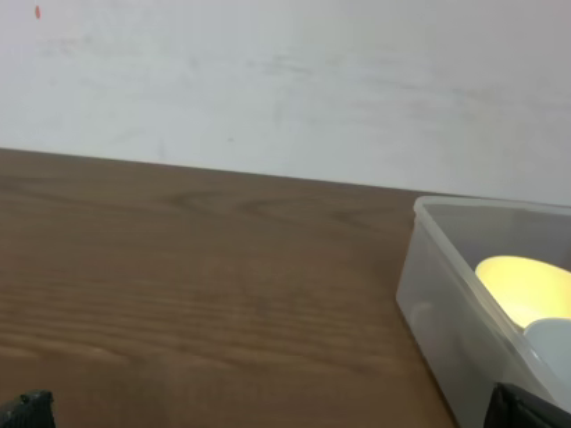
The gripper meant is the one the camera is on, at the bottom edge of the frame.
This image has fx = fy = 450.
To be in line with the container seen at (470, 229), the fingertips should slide 17.6 cm to the right.
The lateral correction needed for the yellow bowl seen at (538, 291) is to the right.
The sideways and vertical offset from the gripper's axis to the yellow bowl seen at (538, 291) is 22.5 cm to the right and 11.7 cm down.
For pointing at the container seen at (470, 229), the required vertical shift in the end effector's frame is down.
